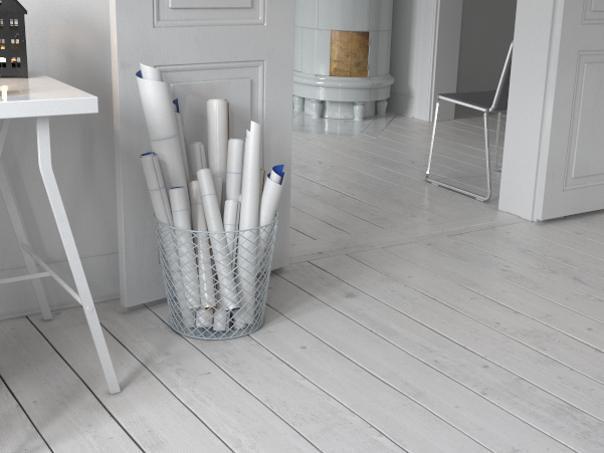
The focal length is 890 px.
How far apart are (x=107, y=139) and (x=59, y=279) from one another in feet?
1.91

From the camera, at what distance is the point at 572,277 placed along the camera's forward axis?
3284 millimetres

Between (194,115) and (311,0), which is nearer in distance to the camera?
(194,115)

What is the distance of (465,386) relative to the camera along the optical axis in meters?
2.42

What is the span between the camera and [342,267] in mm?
3329

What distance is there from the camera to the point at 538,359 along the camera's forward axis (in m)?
2.59

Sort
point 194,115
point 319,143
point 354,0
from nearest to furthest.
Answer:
point 194,115 < point 319,143 < point 354,0

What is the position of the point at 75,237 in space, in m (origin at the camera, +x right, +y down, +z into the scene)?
(-0.71, 0.03, 2.87)

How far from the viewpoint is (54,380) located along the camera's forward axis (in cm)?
242

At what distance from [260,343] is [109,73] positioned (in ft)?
3.11

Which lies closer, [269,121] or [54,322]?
[54,322]

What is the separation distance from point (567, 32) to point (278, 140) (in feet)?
4.74

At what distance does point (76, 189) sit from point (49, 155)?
741 millimetres

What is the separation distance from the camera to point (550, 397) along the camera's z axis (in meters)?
2.36

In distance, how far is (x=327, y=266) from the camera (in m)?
3.34

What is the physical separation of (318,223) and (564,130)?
1159mm

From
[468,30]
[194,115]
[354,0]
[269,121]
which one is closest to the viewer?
[194,115]

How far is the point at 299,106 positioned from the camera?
662 cm

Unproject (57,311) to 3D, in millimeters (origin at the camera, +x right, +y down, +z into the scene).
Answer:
(-765, 269, 2874)

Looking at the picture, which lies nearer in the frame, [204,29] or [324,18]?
[204,29]

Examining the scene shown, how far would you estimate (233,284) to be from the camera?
105 inches

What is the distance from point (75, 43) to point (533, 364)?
1651 millimetres

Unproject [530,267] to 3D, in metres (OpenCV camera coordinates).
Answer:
(0.88, 0.16, 3.38)
